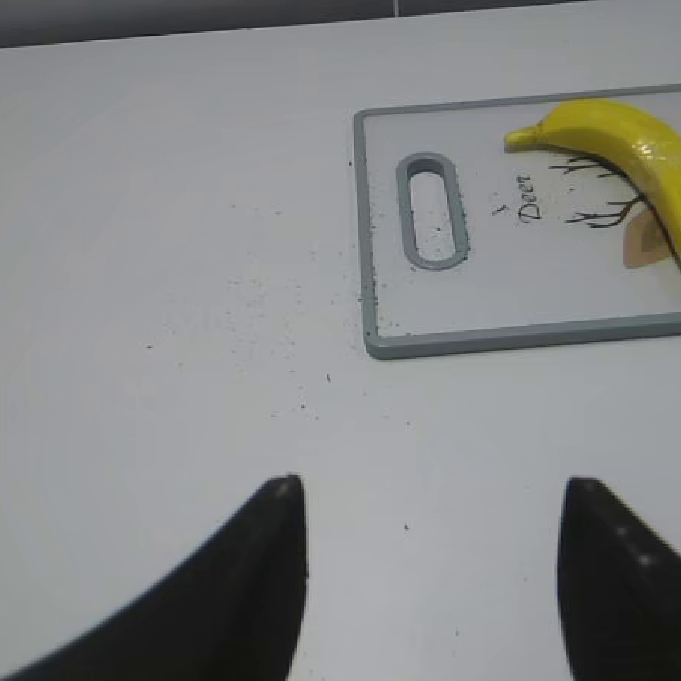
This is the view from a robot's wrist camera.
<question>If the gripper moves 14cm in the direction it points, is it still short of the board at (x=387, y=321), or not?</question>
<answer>Yes.</answer>
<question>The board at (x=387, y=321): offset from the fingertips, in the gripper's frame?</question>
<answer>Left: 0.8in; down: 2.5in; forward: 11.4in.</answer>
